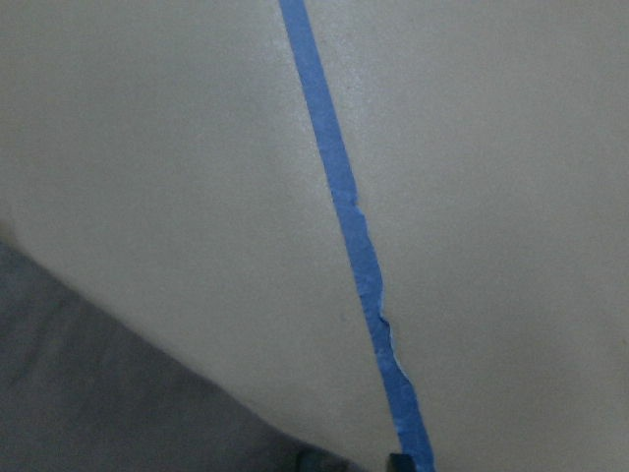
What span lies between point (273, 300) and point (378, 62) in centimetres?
10.6

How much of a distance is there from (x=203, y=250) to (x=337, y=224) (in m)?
0.05

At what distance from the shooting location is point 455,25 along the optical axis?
7.44 inches

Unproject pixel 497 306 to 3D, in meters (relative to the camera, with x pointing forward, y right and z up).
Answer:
(0.165, 0.066, -0.026)

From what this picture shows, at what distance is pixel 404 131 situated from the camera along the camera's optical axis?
7.10 inches

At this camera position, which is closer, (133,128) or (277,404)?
(277,404)

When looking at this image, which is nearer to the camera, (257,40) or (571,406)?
(571,406)

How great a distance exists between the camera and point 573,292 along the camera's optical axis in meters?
0.17

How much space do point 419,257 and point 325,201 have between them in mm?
41

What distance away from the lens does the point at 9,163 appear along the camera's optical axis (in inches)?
7.28

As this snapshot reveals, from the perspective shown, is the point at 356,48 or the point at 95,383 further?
the point at 356,48

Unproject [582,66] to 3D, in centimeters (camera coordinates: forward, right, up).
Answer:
(18.3, 10.8, 6.8)

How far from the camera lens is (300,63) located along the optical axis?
0.19m

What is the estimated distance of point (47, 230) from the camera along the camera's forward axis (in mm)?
178

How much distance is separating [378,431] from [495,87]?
0.14m

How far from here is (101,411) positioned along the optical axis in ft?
0.54

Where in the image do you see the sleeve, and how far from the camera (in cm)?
[97, 394], 16.5 cm

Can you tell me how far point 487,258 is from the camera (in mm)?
169
